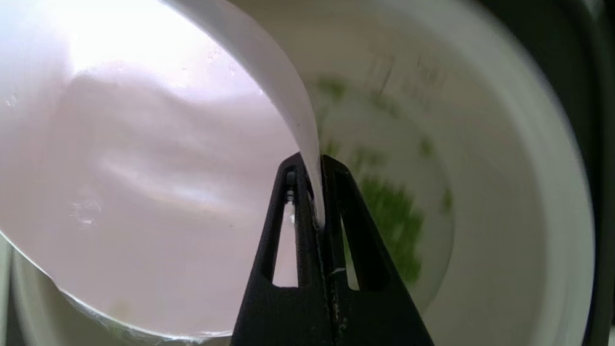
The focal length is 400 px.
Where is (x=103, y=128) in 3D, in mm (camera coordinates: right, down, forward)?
(-86, -19, 161)

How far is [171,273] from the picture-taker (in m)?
0.16

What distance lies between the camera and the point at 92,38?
0.462 ft

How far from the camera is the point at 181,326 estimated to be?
5.84 inches

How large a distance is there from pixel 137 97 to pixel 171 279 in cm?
7.5

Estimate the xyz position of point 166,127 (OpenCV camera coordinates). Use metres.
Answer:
(-0.059, -0.019, 0.162)

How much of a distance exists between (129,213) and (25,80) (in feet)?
0.21

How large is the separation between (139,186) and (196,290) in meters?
0.05

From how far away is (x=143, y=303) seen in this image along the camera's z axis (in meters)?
0.15

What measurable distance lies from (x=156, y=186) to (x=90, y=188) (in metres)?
0.03

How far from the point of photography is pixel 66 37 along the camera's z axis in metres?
0.14

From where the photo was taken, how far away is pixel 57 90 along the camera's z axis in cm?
15.1

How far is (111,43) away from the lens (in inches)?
5.65

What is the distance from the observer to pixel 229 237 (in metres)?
0.17

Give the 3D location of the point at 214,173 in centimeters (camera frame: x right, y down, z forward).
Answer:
(-4.0, 0.0, 16.7)

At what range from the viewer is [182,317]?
0.15 metres

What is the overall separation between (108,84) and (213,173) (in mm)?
55
